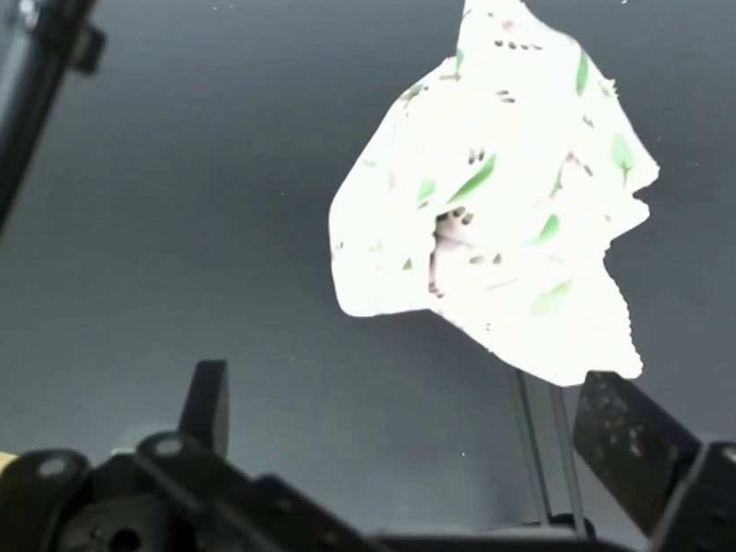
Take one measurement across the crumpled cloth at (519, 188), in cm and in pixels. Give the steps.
Actual size ≈ 10.2 cm
Opposite edges: (470, 336), (571, 38)
Apparent size = √((571 − 470)² + (336 − 38)²) = 315 px
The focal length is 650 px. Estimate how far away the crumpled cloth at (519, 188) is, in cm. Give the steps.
Distance from the camera = focal length × actual size ÷ apparent size = 650 × 10.2 ÷ 315 = 21.0 cm
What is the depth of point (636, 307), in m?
0.466
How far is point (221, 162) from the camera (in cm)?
49.3
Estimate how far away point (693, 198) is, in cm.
42.1
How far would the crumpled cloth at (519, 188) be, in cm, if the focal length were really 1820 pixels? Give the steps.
Distance from the camera = focal length × actual size ÷ apparent size = 1820 × 10.2 ÷ 315 = 58.9 cm
